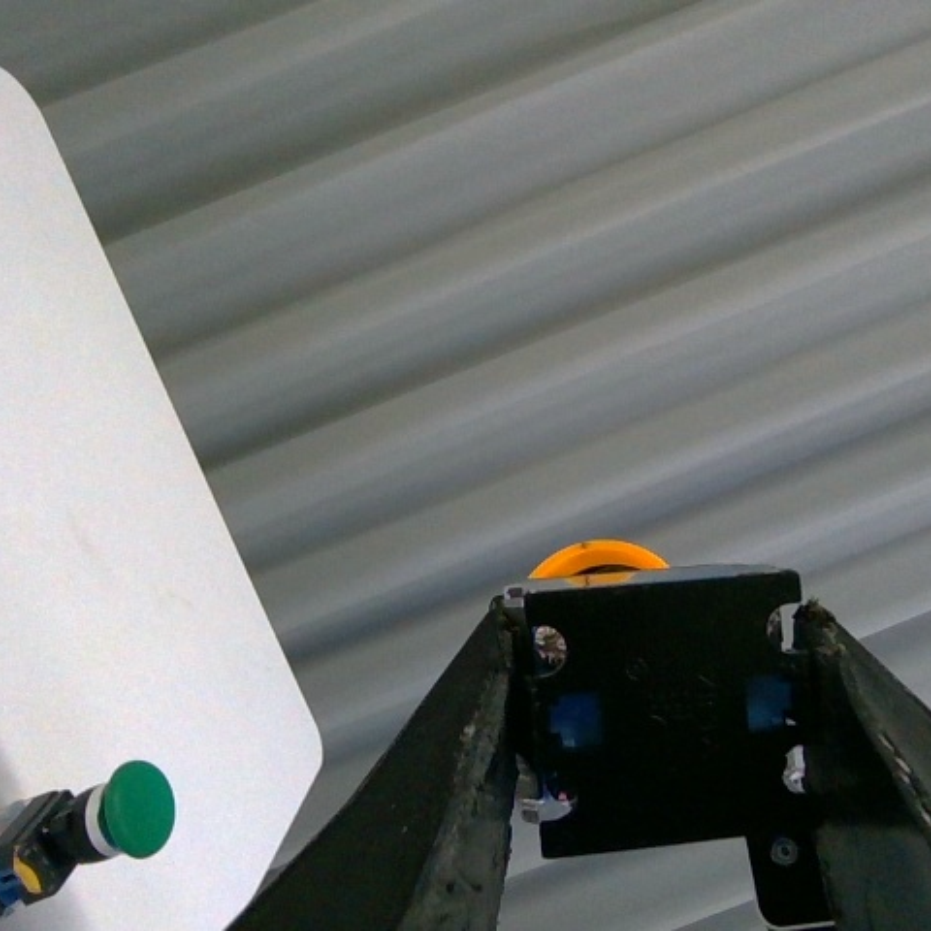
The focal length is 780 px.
I'd like to know the width of the green button.

A gripper closing on the green button needs an opening of about 1.3 in.

For the table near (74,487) and the green button, which is farther from the camera?

Between the table and the green button, the greater distance from the camera belongs to the table.

